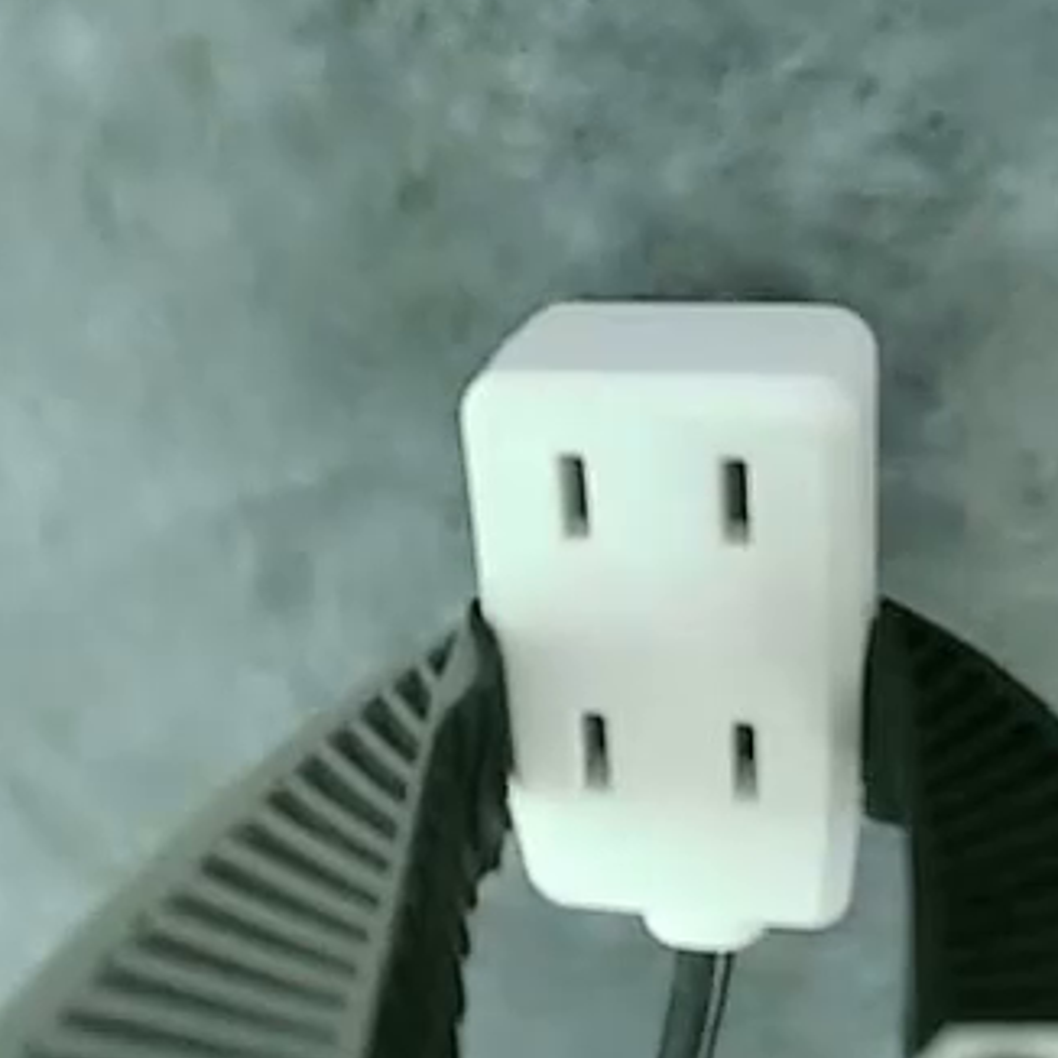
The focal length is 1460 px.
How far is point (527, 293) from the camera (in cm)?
12.6
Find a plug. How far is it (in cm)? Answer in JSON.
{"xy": [673, 459], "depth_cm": 10.4}
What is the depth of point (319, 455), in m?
0.130
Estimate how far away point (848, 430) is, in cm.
10.3
